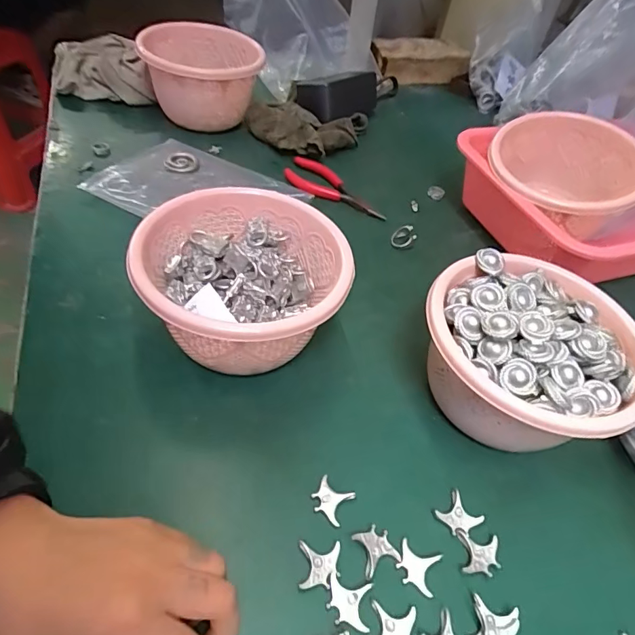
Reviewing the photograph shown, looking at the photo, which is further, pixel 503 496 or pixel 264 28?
pixel 264 28

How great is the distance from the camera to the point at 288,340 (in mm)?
305

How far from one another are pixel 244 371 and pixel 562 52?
588 mm

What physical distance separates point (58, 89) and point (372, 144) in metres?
0.406

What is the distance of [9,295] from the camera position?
4.129 feet

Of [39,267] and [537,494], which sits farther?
[39,267]

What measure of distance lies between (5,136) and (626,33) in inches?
58.02

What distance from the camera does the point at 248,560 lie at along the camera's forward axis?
0.266 meters

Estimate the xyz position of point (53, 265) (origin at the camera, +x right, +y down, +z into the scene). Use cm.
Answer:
(-22.9, -4.5, 39.3)

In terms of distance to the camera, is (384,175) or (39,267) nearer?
(39,267)

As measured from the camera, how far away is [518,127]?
48.6cm

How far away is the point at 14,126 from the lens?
128.1 cm

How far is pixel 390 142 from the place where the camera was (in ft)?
2.013

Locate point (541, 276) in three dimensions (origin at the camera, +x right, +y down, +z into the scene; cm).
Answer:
(17.3, -3.2, 35.0)

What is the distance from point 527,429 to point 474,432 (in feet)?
0.115

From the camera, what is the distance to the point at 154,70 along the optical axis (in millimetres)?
506

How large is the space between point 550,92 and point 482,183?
222 mm

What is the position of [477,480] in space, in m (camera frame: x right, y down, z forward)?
(0.111, 0.113, 0.314)

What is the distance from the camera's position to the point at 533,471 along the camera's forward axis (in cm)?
32.4

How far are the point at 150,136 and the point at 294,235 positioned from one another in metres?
0.294

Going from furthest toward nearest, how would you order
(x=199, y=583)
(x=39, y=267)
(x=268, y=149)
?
(x=268, y=149)
(x=39, y=267)
(x=199, y=583)

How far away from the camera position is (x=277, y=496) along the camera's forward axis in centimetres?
29.2

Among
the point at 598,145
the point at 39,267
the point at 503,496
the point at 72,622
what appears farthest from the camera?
the point at 598,145
